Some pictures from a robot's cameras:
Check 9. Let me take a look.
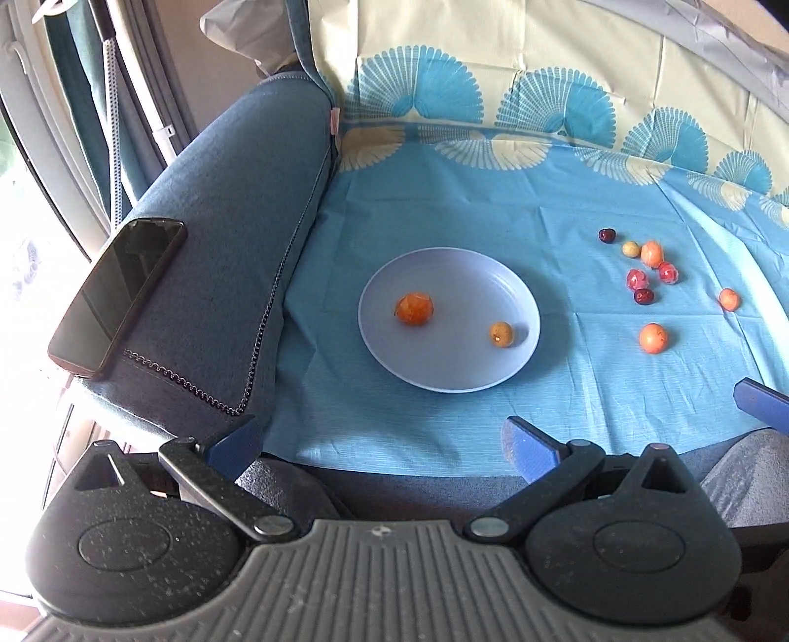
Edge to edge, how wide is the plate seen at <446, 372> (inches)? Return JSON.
{"value_in": 7.8}
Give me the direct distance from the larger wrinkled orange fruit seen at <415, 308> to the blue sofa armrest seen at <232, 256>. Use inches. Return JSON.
{"value_in": 7.7}
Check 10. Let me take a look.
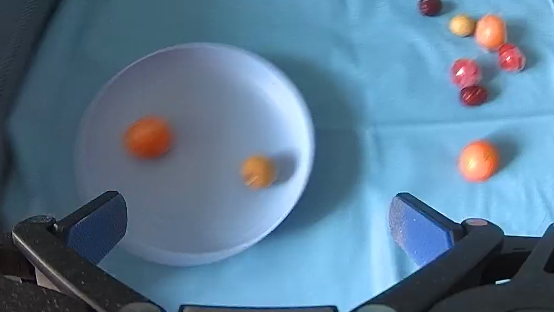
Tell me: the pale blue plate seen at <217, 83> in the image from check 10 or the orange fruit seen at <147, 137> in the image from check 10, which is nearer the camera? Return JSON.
{"value": "orange fruit"}
